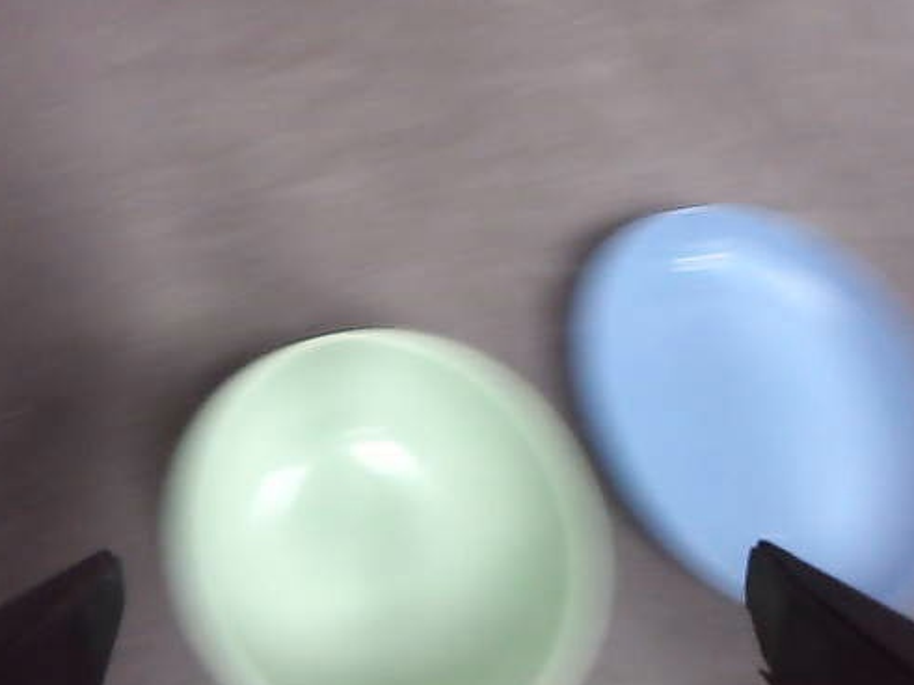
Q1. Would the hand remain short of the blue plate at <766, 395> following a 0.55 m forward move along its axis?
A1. no

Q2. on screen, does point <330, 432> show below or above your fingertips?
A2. above

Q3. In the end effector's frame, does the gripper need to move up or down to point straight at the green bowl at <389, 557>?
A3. down

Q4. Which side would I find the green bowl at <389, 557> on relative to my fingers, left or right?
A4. left

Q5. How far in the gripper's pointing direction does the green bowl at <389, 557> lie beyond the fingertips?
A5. 0.158 m

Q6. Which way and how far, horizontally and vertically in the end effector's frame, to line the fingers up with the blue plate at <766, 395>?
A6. right by 0.154 m / down by 0.082 m

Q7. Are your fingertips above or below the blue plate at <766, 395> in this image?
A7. below

